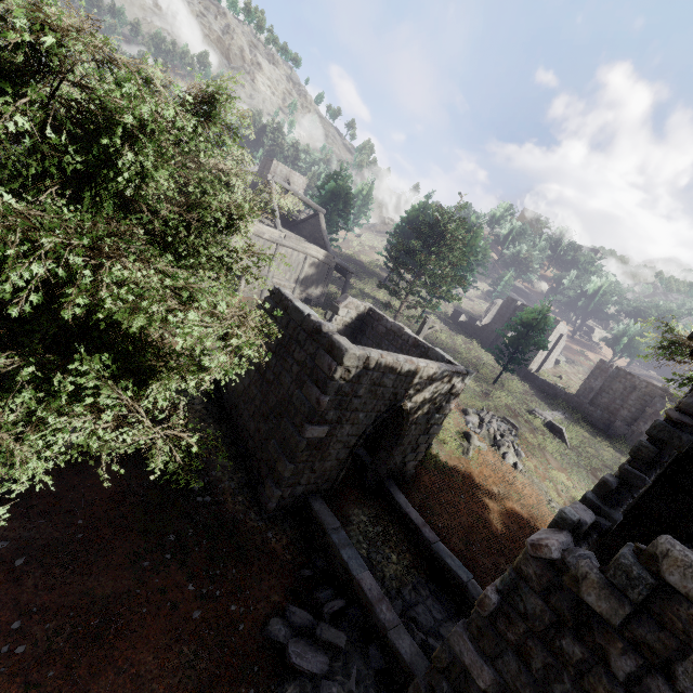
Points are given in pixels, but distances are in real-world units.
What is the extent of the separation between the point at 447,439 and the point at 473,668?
12.4 m

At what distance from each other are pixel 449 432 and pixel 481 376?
44.4 feet

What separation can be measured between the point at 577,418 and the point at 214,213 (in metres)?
37.1

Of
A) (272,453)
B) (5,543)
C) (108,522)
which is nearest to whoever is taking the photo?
(5,543)

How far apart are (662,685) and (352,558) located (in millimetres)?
6024

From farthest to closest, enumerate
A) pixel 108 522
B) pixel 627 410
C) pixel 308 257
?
pixel 627 410, pixel 308 257, pixel 108 522

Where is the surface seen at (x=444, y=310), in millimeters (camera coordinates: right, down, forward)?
(12956, -4796, 45812)

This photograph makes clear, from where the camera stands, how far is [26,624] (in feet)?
17.9

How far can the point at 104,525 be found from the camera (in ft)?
23.5

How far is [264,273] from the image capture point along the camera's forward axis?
78.0 ft

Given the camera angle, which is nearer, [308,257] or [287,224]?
[308,257]

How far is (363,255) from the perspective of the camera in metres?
58.9

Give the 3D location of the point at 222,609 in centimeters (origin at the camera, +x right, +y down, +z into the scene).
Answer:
(-249, 527, 695)

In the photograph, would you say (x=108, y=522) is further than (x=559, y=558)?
Yes

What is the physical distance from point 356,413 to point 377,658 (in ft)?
16.7

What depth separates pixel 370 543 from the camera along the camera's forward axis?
10031 mm

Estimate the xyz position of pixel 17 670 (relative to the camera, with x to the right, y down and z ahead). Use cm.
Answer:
(-477, 471, 503)

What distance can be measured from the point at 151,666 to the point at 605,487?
824cm

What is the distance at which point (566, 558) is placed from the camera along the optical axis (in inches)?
169

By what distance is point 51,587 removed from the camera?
5953 mm

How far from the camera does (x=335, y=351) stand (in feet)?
26.4

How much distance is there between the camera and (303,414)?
8.48 metres

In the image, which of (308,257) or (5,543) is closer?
(5,543)
